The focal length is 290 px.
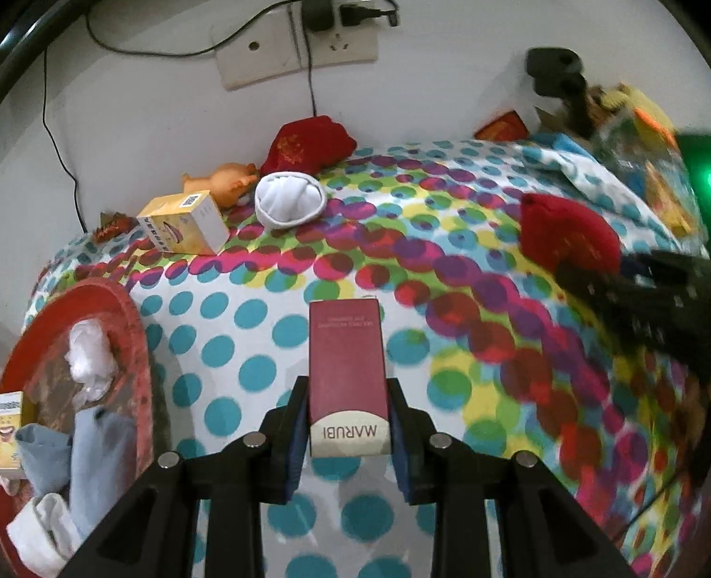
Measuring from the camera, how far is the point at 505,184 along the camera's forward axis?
0.846 ft

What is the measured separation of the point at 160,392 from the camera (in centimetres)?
14.9

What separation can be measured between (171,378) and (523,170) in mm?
393

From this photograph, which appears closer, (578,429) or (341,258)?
(578,429)

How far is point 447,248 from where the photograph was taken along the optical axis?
204 mm

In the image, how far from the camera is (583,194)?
0.243 meters

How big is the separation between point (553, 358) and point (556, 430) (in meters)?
0.044

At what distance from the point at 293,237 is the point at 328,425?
0.171 metres

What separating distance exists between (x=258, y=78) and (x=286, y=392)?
0.303 meters

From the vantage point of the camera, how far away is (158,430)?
0.130m

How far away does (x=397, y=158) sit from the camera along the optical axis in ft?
1.001

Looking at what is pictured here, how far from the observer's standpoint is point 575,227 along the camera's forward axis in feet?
0.459

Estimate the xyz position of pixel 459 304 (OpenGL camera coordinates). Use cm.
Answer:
(6.4, -0.9, -17.1)

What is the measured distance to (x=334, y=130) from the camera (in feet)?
0.901

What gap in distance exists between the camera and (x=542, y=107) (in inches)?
11.86

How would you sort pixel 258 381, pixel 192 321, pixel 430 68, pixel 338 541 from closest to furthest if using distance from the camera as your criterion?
1. pixel 338 541
2. pixel 258 381
3. pixel 192 321
4. pixel 430 68

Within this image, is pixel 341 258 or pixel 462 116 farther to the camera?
pixel 462 116

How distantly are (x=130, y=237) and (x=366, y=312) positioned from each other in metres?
0.339

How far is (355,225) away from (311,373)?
0.510 feet

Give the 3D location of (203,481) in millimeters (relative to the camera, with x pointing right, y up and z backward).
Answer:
(-41, -51, -57)

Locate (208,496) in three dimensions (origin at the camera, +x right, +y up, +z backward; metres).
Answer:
(-0.040, -0.056, -0.057)

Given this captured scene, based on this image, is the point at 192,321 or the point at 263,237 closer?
the point at 192,321

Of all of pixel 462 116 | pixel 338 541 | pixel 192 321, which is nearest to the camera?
pixel 338 541
